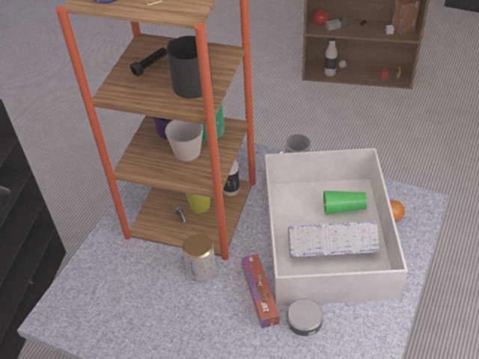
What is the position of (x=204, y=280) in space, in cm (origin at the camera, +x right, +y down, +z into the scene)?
(-8.7, 25.3, 155.2)

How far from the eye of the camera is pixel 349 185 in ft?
5.754

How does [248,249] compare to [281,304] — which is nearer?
[281,304]

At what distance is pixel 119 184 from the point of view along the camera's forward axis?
2925 millimetres

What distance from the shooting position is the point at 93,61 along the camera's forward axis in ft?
11.782

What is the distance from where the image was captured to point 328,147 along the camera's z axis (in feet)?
9.922

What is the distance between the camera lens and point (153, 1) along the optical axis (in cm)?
116.0

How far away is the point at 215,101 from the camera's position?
1312 millimetres

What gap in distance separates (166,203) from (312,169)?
16.39 inches

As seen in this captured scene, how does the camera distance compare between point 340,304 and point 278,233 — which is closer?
point 340,304

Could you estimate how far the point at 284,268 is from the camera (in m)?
1.573

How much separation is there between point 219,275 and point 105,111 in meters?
1.935

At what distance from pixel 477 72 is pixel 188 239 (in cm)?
243.5

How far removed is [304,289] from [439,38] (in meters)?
2.585

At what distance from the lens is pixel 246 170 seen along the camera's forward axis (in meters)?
1.814

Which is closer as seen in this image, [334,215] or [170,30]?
[334,215]

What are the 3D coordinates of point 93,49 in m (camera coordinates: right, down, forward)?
(-0.863, -0.765, 3.672)

